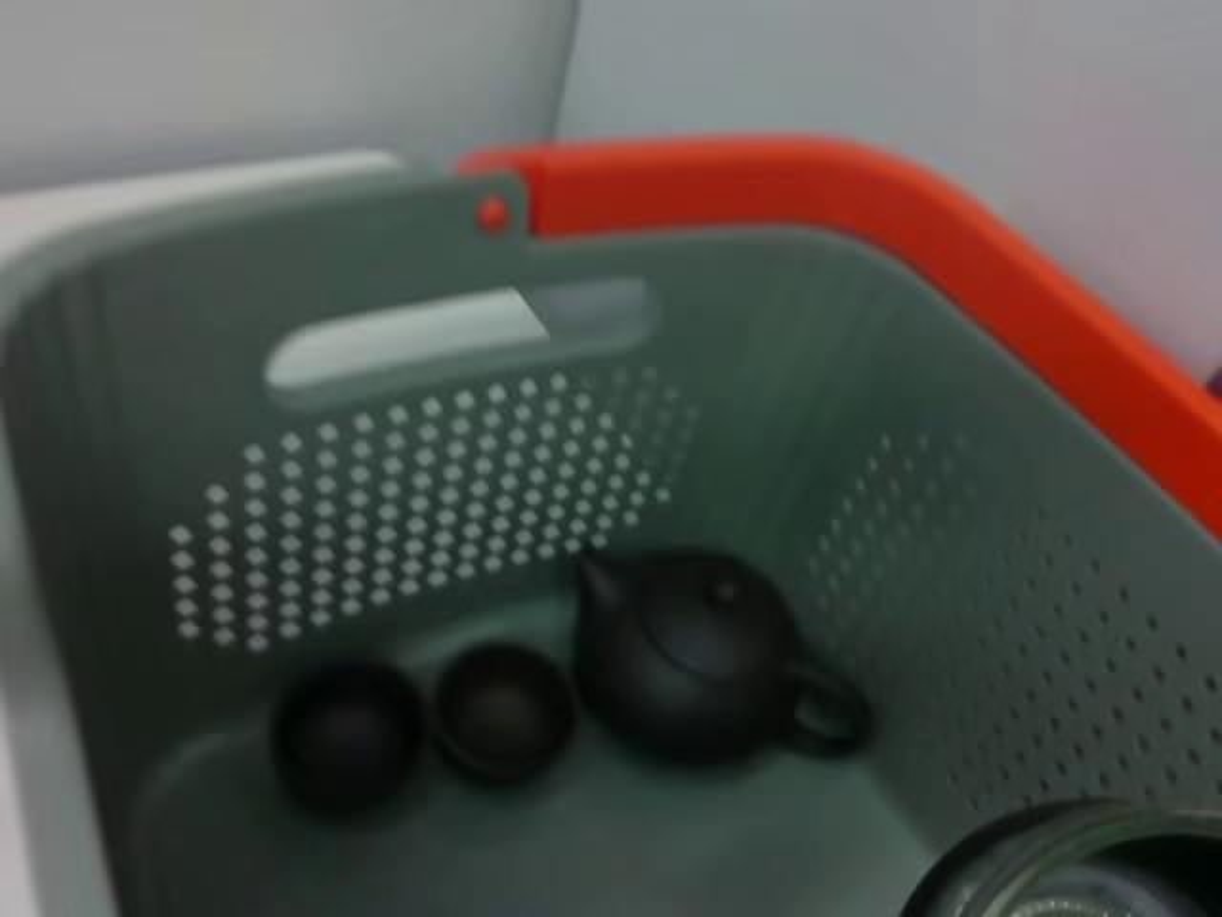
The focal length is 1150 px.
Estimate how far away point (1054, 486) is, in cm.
31.5
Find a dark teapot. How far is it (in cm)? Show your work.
Pixel: (697, 673)
Endpoints: (723, 554), (723, 761)
Size in the image = 761 - 554 = 207 px
Real size ≈ 6.9 cm
Depth = focal length × real size / size in the image = 1150 × 6.9 / 207 = 38.3 cm
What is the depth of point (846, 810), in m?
0.402
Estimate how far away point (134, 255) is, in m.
0.239
